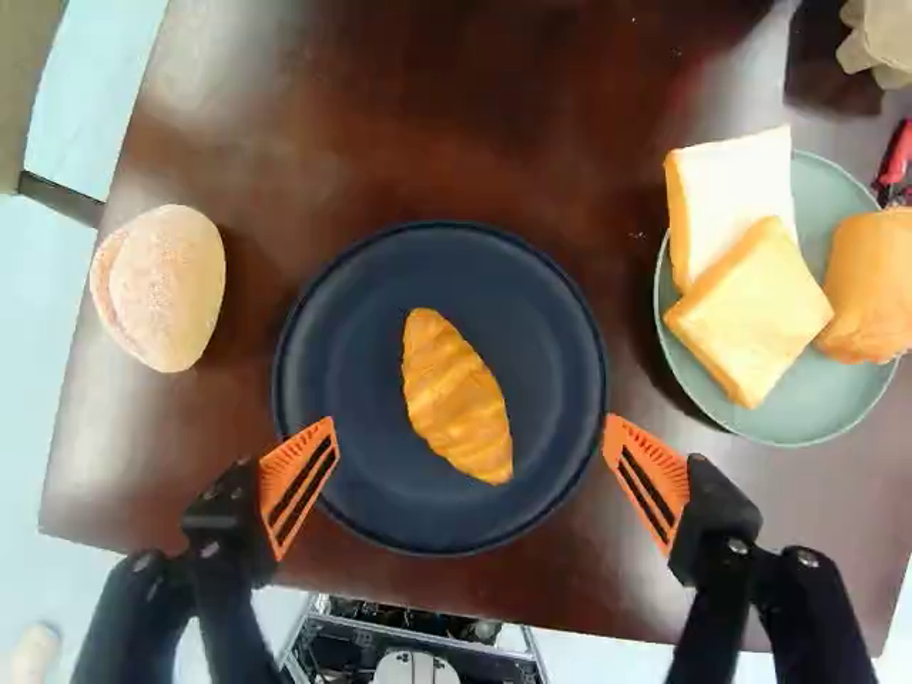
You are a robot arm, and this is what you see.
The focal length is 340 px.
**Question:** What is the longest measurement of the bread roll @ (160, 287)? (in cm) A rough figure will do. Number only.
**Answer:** 11

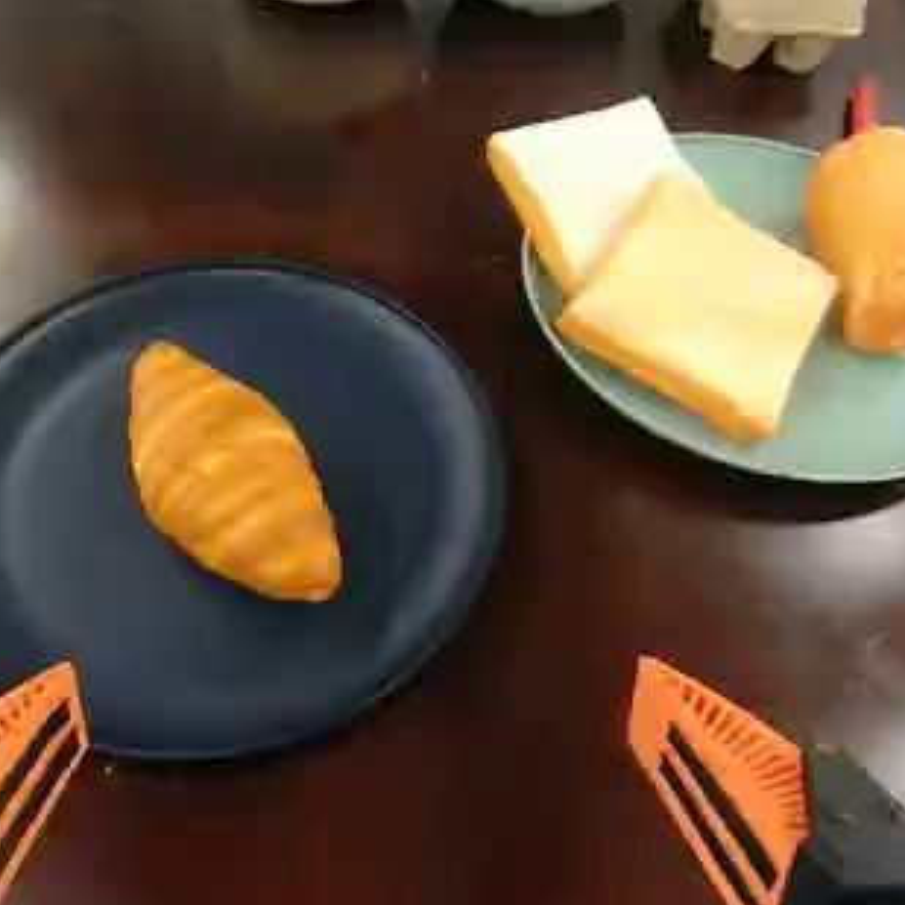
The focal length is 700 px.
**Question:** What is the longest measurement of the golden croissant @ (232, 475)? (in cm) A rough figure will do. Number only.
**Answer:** 10

